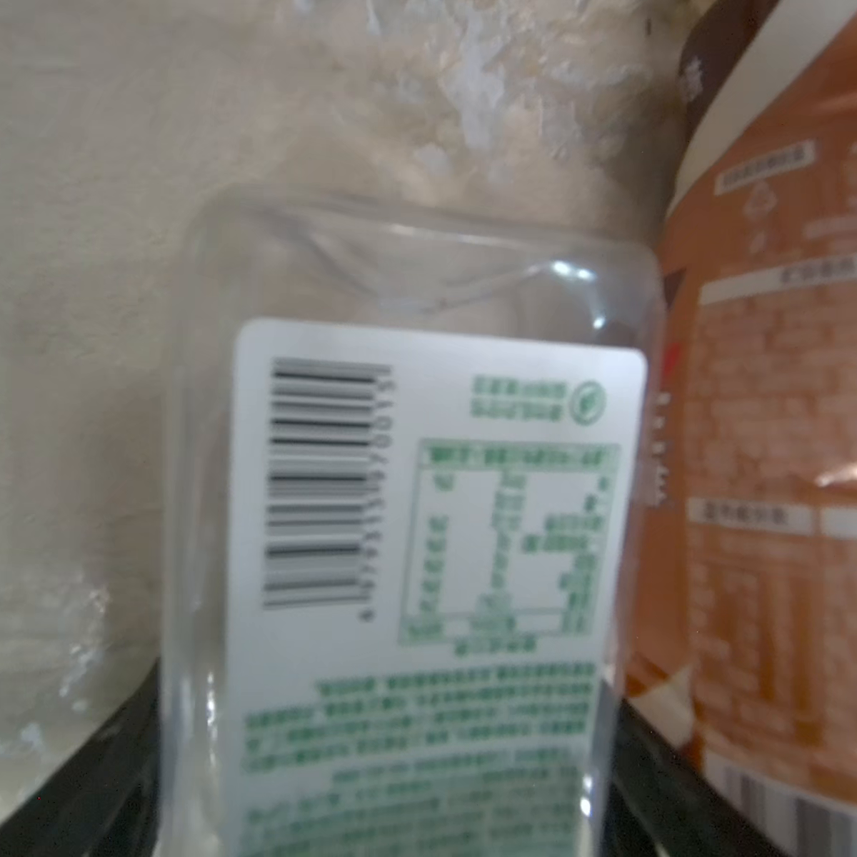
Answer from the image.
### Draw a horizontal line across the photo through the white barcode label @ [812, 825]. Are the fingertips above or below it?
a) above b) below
a) above

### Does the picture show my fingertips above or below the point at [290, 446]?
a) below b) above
a) below

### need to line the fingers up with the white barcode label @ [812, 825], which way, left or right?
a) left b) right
b) right

